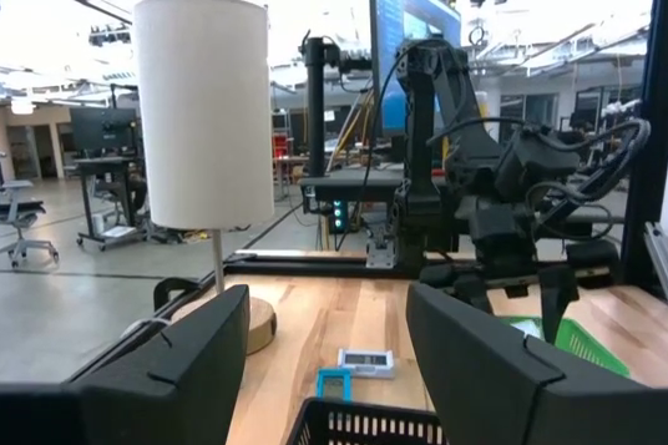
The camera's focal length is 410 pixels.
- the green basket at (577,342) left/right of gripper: Right.
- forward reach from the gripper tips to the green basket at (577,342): 0.25 m.
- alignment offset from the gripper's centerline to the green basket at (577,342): 0.28 m to the right, 0.20 m down.
